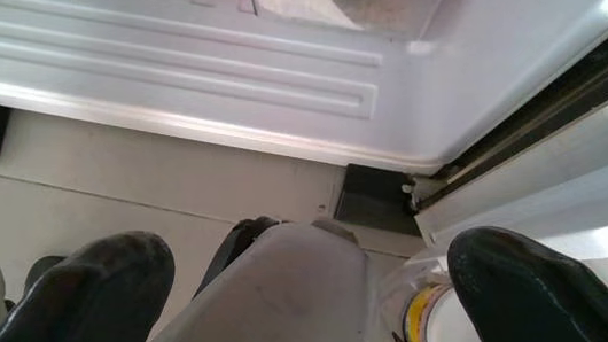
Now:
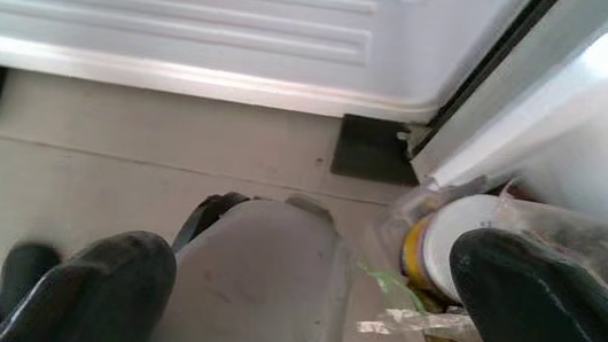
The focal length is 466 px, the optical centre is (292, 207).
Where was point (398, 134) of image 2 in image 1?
[403, 187]
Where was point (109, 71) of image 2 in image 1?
[112, 116]
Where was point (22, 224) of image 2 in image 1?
[22, 265]
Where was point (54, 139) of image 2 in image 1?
[56, 179]
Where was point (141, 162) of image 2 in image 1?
[143, 205]
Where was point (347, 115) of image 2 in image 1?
[350, 164]
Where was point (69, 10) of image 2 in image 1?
[73, 57]
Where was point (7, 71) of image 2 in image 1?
[11, 112]
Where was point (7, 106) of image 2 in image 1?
[10, 146]
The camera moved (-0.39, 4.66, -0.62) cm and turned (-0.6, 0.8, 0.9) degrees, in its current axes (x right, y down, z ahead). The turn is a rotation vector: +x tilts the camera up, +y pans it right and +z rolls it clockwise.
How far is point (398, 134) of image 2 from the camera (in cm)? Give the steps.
Same point in image 1: (403, 187)
Lens distortion: small
With the camera's turn undone = (403, 187) rotated by (0.6, -0.8, -0.9) degrees = (396, 180)
Parallax in y = 180 − 134 = 46 px
Pixels from centre = 180 − 207 = -27 px
Depth = (focal length × move down − pixels from centre × move ahead) / parallax = (466 × 4.66 − (-27) × (-0.62)) / 46 = (2171.56 − 16.74) / 46 = 2154.82 / 46 = 46.8 cm
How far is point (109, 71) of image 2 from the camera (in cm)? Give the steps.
Same point in image 1: (112, 116)
Lens distortion: small
With the camera's turn undone = (112, 116) rotated by (0.6, -0.8, -0.9) degrees = (103, 113)
Parallax in y = 113 − 71 = 42 px
Pixels from centre = 113 − 207 = -94 px
Depth = (focal length × move down − pixels from centre × move ahead) / parallax = (466 × 4.66 − (-94) × (-0.62)) / 42 = (2171.56 − 58.28) / 42 = 2113.28 / 42 = 50.3 cm
